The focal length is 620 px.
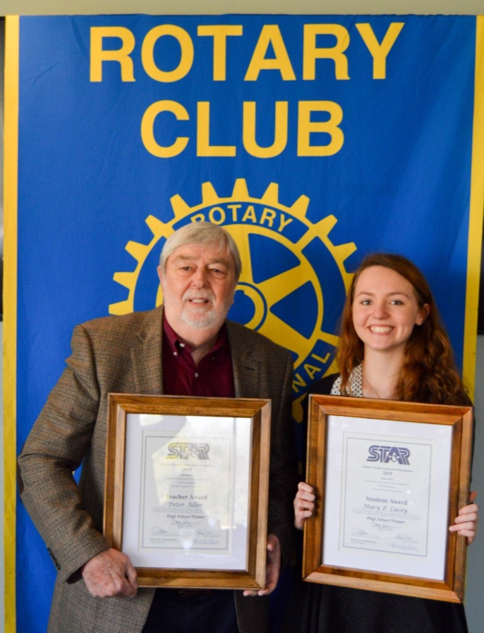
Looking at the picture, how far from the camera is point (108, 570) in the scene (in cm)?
168

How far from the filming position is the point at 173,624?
188cm

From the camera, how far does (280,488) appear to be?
2.03 metres

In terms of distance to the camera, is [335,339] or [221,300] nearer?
[221,300]

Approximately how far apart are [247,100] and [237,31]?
0.86 feet

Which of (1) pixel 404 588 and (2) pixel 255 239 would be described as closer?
(1) pixel 404 588

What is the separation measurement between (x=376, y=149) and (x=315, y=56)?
42cm

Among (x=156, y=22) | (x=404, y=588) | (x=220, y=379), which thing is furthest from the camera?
(x=156, y=22)

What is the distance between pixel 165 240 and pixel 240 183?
372 mm

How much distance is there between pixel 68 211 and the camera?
247 centimetres

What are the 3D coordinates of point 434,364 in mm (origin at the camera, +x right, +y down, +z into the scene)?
(607, 151, 1957)

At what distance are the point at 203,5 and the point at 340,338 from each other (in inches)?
58.3

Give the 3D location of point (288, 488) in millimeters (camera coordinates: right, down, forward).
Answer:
(151, 564, 2035)

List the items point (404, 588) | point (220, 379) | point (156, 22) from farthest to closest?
1. point (156, 22)
2. point (220, 379)
3. point (404, 588)

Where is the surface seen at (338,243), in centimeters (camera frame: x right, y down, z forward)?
(38, -29, 245)

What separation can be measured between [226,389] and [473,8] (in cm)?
185

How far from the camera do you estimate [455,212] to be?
2.39m

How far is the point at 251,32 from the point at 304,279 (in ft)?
3.18

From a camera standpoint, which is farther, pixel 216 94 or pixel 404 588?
pixel 216 94

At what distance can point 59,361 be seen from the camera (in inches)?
98.0

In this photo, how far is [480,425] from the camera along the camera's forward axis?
2.61 meters

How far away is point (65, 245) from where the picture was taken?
8.12 feet

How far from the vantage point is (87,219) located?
247 centimetres
